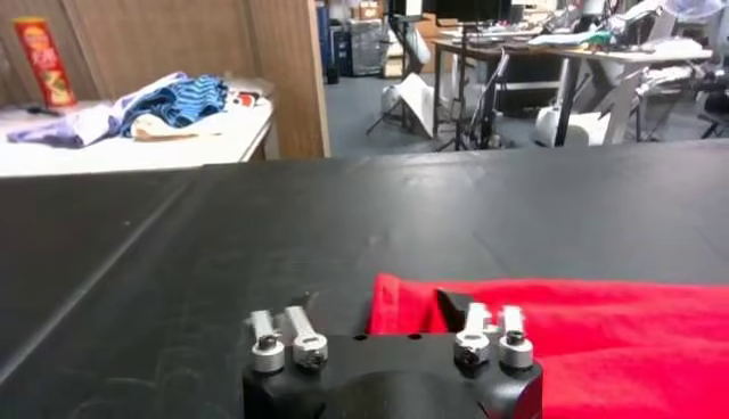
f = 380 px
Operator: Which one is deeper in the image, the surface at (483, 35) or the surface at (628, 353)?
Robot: the surface at (483, 35)
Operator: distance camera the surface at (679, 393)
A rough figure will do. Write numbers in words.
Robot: eight inches
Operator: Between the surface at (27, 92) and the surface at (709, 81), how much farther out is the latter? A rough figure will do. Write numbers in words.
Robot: seven inches
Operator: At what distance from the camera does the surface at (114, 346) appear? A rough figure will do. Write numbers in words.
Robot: ten inches
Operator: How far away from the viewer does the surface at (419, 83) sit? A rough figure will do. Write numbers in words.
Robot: one hundred twenty-five inches
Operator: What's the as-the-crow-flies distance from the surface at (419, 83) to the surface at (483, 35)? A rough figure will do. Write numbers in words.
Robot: twenty-seven inches
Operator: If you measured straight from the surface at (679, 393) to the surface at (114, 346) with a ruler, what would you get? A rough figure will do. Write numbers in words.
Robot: thirteen inches
